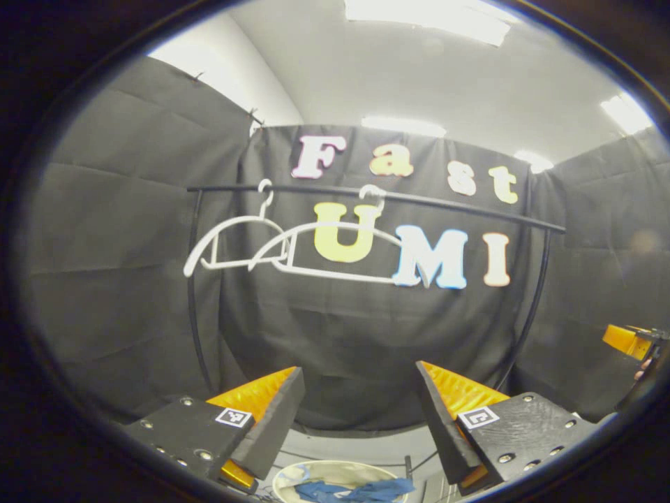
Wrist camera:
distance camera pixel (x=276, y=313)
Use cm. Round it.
104 centimeters
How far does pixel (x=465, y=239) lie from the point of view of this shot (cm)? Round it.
92 centimeters
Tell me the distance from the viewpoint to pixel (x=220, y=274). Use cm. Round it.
112 centimeters
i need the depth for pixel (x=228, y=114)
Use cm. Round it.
98 centimeters
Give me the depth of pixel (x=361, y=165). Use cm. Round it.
106 centimeters
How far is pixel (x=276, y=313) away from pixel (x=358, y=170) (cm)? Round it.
91 centimeters
